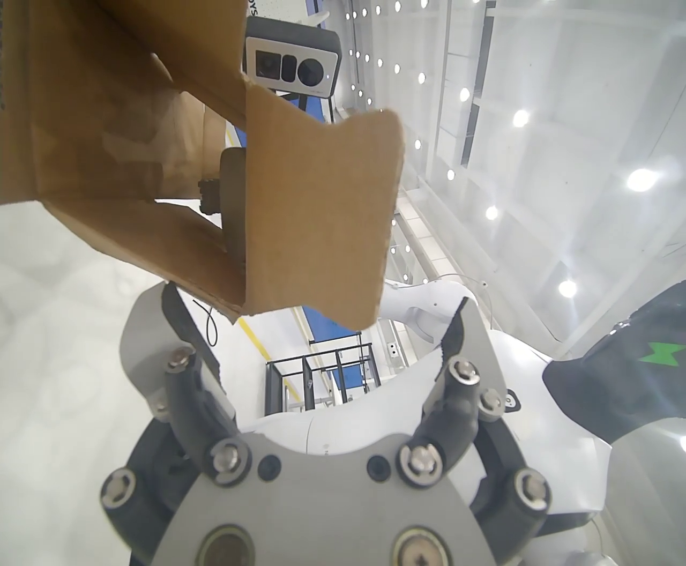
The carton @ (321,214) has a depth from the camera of 5.9 cm.
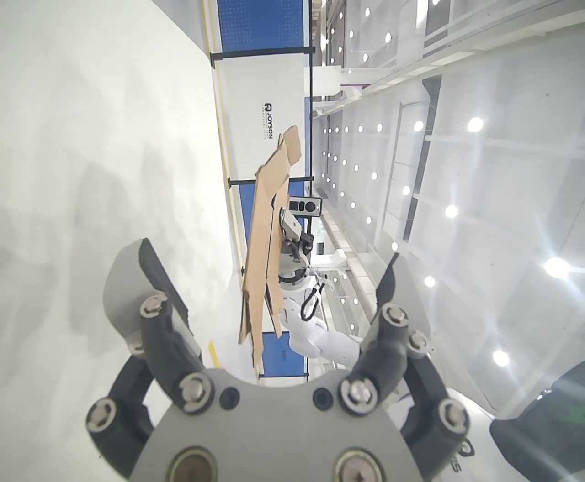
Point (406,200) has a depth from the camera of 501.5 cm.
